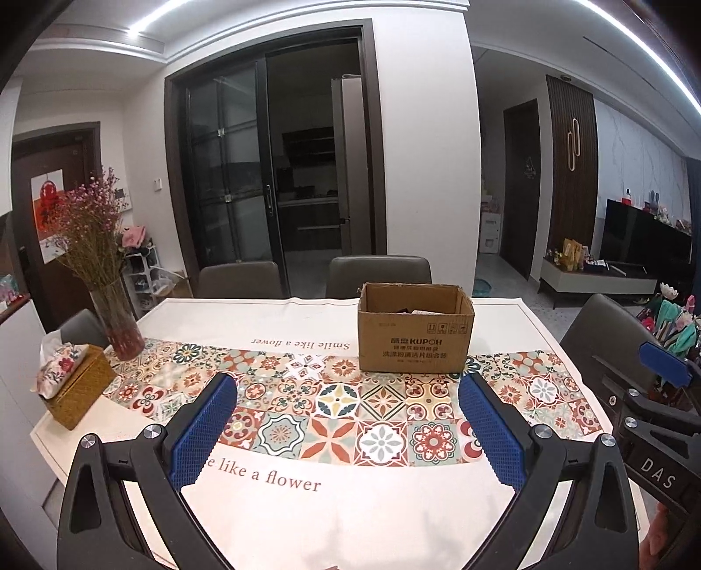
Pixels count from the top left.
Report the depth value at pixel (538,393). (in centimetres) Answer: 44.6
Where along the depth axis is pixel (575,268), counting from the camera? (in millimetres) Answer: 1859
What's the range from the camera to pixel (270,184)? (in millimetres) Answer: 1624
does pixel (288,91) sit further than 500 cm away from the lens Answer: No.
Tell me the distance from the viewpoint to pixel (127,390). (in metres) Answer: 0.506
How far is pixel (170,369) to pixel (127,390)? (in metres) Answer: 0.149
